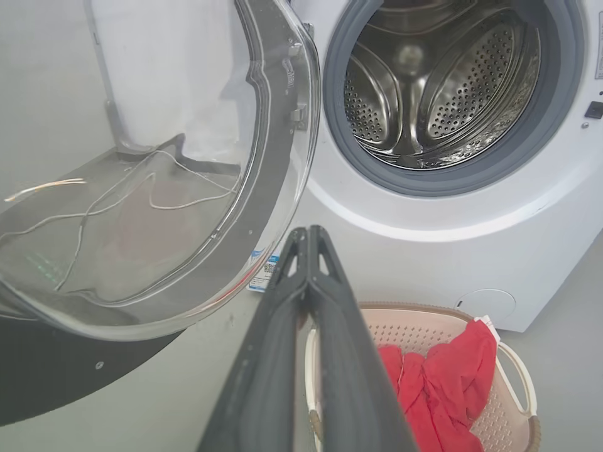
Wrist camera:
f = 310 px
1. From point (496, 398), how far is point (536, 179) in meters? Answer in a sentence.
I get 0.338 metres.
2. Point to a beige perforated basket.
(504, 419)
